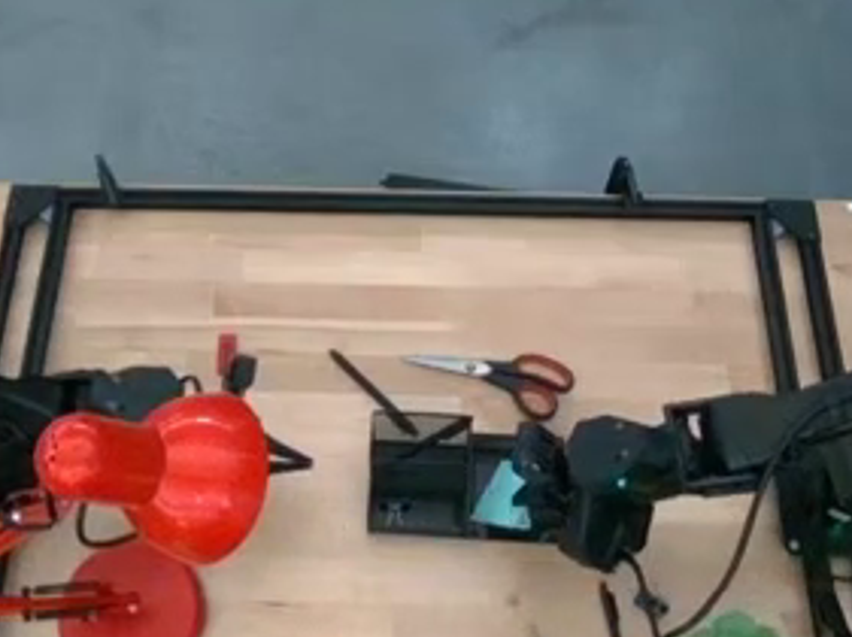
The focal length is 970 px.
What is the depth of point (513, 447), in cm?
89.4
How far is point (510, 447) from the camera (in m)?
0.898
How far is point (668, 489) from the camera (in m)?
0.850
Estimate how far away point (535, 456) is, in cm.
88.3
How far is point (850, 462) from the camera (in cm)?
90.8
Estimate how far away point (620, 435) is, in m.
0.796
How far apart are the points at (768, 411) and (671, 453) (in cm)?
8.5
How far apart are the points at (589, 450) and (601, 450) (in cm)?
1.3
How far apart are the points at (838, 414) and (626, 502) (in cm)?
20.9
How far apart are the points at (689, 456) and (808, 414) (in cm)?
10.0
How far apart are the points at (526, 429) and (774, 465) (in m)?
0.217
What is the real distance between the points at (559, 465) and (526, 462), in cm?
5.1
